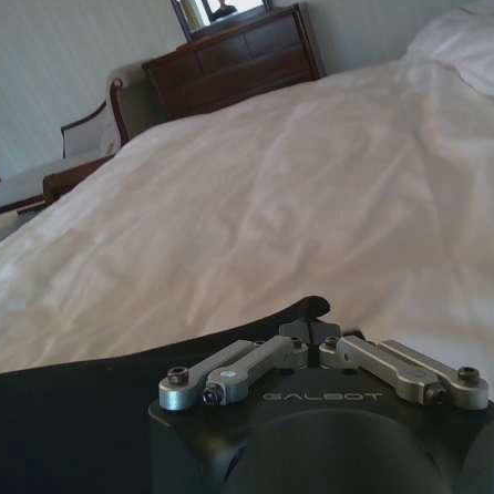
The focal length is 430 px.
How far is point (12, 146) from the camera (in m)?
3.950
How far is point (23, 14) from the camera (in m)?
3.381
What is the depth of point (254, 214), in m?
0.603
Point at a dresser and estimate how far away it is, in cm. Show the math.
Position in the image: (263, 55)
Endpoints: (155, 87), (312, 39)
Apparent span = √((312 - 155)² + (87 - 39)²) = 164 px
Actual span ≈ 114.5 cm
Distance = focal length × actual span / apparent span = 430 × 114.5 / 164 = 300.2 cm
